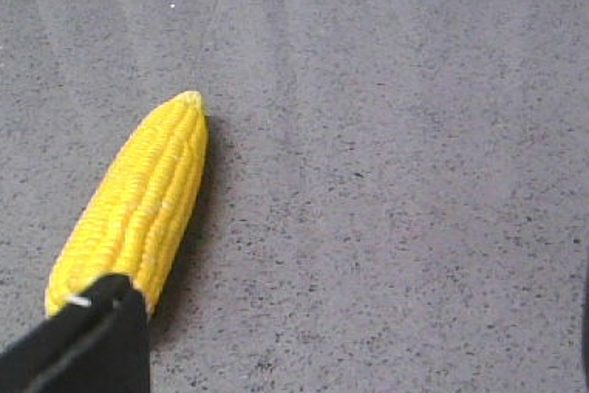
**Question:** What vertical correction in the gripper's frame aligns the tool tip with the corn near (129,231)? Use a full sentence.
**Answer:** In the tool frame, the vertical correction needed to align with the corn near (129,231) is 100 mm down.

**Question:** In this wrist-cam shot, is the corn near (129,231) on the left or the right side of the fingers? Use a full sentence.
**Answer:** To center on the corn near (129,231), the arm must translate left.

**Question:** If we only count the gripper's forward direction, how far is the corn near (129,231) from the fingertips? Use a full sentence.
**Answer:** The remaining forward travel before the fingers are even with the corn near (129,231) is 206 mm.

